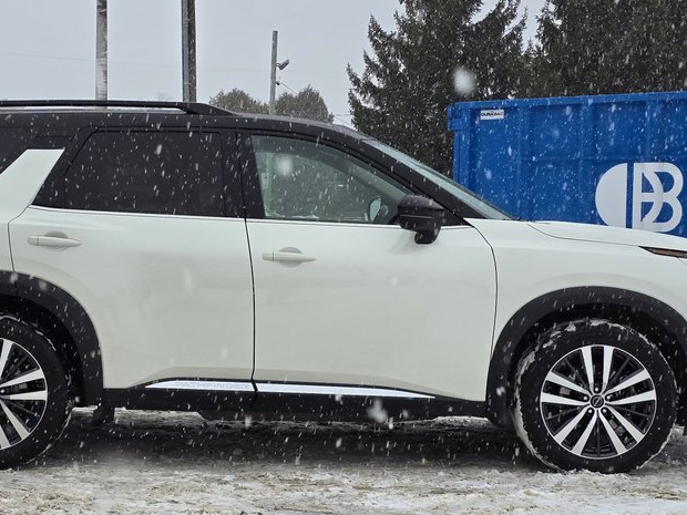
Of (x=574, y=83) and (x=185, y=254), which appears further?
(x=574, y=83)

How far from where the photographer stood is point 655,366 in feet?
18.6

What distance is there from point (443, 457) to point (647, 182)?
7861 mm

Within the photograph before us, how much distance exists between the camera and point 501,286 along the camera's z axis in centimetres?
566

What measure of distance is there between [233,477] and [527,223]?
1.94 metres

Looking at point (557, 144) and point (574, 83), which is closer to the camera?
point (557, 144)

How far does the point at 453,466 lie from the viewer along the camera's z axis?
6.08m

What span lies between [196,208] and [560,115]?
341 inches

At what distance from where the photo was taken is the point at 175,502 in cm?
507

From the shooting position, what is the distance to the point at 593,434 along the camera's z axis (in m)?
5.75

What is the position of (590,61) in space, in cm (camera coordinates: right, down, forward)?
(608, -485, 2951)

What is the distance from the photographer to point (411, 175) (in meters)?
5.86

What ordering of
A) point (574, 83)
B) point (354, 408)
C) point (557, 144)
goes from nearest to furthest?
point (354, 408), point (557, 144), point (574, 83)

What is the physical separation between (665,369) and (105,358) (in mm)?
2691

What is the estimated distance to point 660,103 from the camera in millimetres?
13262

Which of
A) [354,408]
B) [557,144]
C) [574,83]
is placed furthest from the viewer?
[574,83]

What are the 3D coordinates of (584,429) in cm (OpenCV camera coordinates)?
(117, 83, 573)

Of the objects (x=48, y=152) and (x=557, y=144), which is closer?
(x=48, y=152)

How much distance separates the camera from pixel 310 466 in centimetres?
599

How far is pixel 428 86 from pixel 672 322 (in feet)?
99.6

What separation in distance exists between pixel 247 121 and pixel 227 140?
0.48 ft

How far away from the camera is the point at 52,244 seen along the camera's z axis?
5.66 m

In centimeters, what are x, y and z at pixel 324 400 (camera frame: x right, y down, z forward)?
(-9, 69, 560)
